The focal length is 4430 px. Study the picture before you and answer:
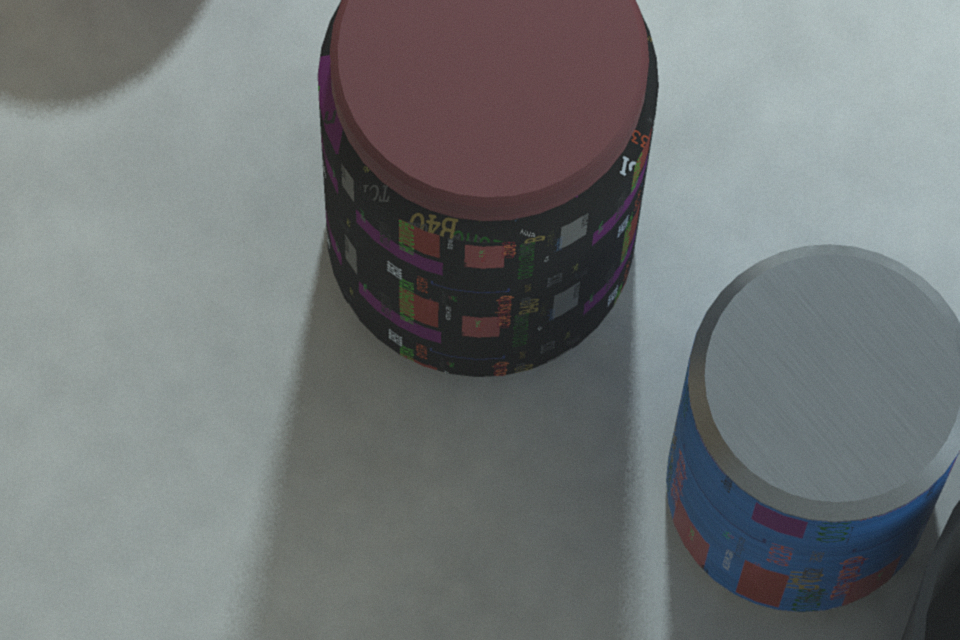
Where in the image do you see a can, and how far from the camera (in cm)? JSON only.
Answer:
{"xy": [815, 427], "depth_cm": 112.8}

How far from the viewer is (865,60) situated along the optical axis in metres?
1.274

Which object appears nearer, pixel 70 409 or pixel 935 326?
pixel 935 326

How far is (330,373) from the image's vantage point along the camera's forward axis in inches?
49.01

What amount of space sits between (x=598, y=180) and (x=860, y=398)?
0.287 ft

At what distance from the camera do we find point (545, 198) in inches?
43.59

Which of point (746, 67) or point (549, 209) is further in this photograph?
point (746, 67)

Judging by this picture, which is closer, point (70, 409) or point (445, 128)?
point (445, 128)

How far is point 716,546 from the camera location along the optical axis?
1193 millimetres

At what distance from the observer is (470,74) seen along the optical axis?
3.654 feet

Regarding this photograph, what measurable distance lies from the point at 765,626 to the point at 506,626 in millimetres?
72

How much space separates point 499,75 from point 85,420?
0.193m

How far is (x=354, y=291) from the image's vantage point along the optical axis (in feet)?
4.011

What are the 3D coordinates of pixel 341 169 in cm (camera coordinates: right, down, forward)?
(-3.5, -3.8, 113.3)

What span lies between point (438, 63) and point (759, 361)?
0.113 m

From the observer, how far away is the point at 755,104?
1.270m

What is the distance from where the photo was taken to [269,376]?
124.4 cm

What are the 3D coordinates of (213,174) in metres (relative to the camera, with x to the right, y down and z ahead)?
(-0.076, -0.041, 1.261)
